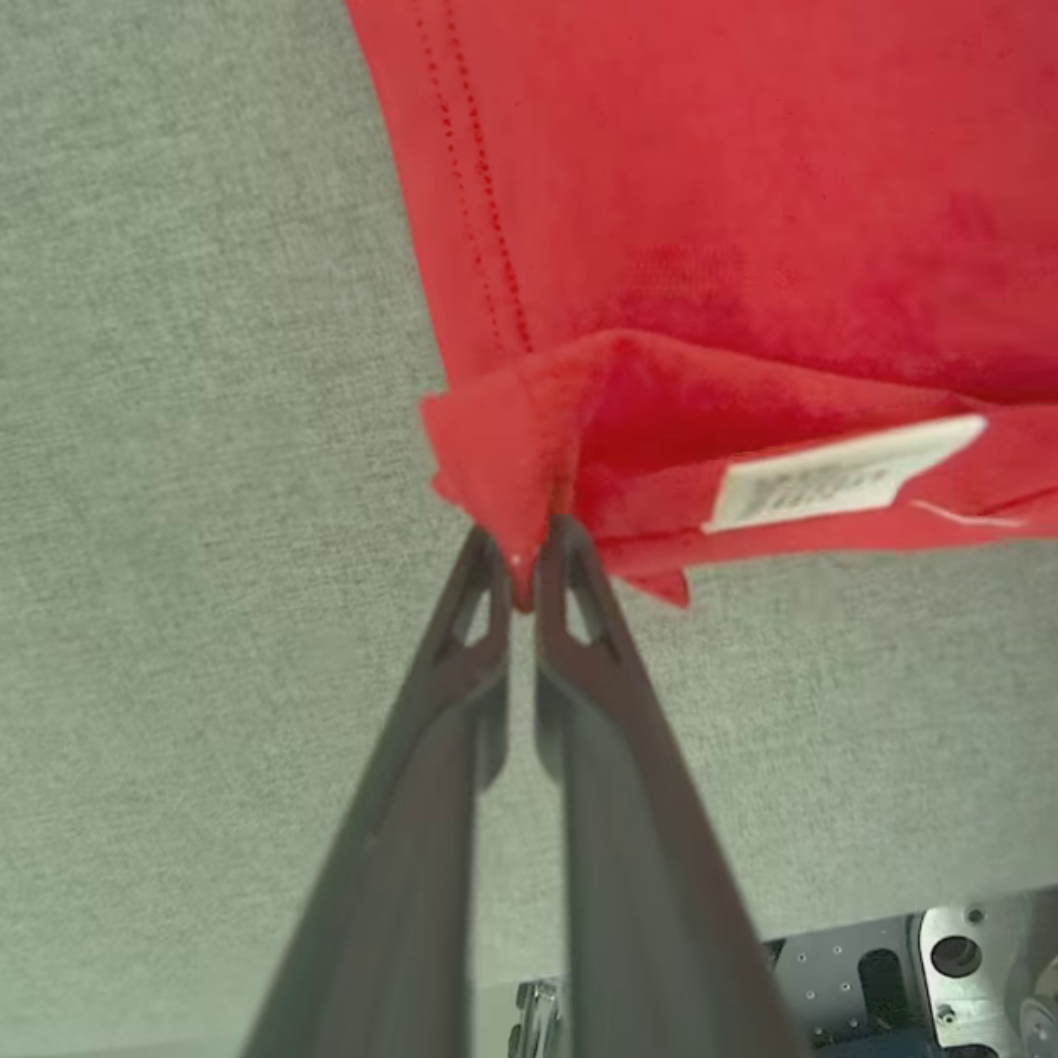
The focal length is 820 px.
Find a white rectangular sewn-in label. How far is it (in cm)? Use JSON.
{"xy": [829, 479], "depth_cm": 13.5}
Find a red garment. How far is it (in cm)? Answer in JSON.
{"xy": [897, 147], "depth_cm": 12.8}
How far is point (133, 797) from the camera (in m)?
0.181
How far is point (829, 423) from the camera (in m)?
0.133
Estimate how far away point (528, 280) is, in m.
0.136
